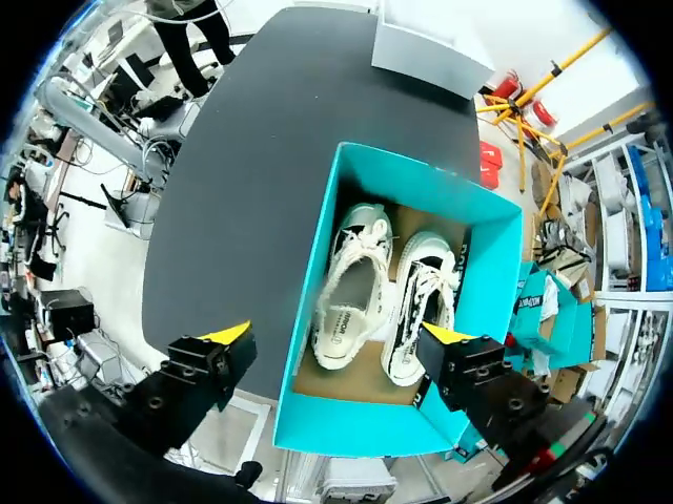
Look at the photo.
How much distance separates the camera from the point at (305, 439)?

I'd say 23.4 cm.

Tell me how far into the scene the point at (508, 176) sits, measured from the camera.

Roughly 129.8 cm from the viewpoint.

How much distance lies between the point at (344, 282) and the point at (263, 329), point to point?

Approximately 17.4 cm.

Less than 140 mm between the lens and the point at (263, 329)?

nope

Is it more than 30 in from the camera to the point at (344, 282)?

nope

